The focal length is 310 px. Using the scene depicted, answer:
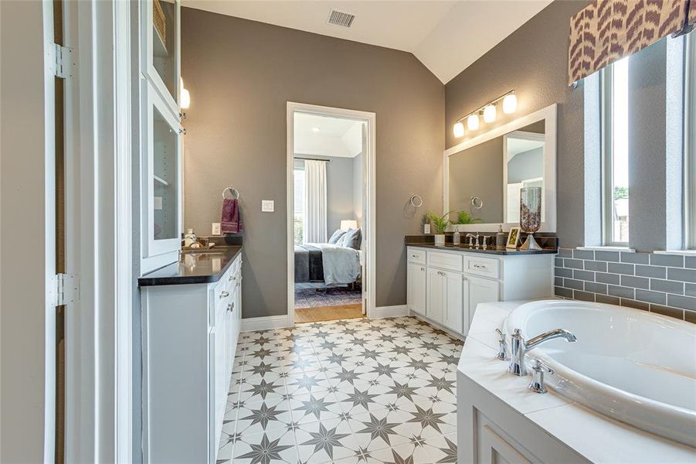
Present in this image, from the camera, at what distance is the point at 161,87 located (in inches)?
54.6

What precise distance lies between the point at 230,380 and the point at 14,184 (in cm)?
165

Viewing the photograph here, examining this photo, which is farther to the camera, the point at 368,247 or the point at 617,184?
the point at 368,247

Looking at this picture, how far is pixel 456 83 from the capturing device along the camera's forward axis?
3.60 meters

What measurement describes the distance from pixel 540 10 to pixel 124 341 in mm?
3535

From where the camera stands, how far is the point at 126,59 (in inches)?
41.2

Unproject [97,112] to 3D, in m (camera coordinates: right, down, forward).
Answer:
(-0.77, -0.37, 0.94)

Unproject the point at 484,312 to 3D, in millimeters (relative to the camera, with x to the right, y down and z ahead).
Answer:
(850, 502, 1897)

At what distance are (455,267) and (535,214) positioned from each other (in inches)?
31.0

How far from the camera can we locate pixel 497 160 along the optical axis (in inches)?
120

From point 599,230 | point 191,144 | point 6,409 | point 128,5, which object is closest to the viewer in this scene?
point 6,409

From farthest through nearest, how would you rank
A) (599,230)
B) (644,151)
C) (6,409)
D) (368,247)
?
(368,247), (599,230), (644,151), (6,409)

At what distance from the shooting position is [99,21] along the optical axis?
95cm

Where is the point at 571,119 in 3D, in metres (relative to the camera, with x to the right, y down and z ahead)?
(1.68, -0.84, 2.29)

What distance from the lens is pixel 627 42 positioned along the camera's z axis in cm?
186

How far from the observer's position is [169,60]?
5.37 feet

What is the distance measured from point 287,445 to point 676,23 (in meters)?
2.96

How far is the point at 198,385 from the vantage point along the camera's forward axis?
1222 millimetres

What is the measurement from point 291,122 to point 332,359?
7.75 ft

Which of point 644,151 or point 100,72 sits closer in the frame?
point 100,72

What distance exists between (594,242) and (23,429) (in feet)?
9.93

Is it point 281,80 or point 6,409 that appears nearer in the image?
point 6,409

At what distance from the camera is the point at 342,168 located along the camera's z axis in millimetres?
7711
